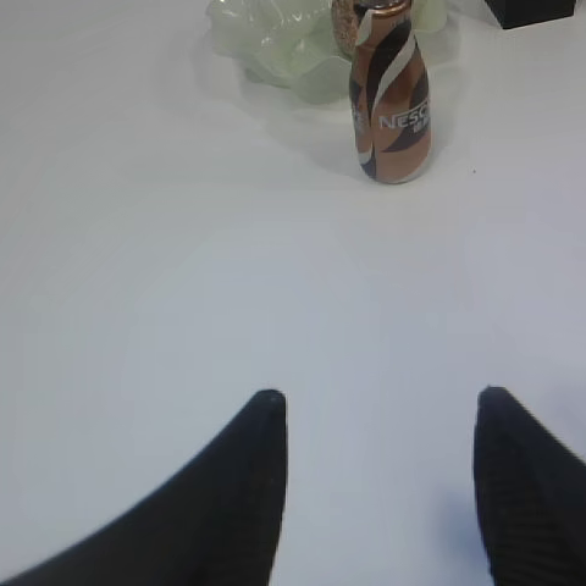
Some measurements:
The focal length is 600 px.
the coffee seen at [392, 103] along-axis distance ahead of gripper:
32 centimeters
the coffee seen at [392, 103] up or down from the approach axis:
up
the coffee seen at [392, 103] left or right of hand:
right
